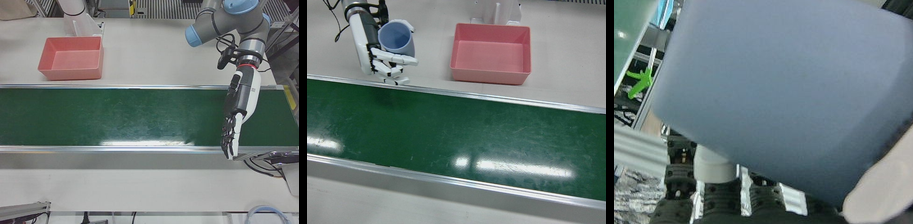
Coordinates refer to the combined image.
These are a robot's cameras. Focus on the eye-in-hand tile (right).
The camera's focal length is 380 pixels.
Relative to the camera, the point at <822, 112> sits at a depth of 3.8 in.
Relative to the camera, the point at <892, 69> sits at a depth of 3.8 in.
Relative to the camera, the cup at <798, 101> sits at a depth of 3.9 in.
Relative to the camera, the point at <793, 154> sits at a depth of 4.1 in.
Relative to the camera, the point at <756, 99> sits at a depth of 3.9 in.
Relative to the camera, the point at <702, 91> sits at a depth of 4.1 in.
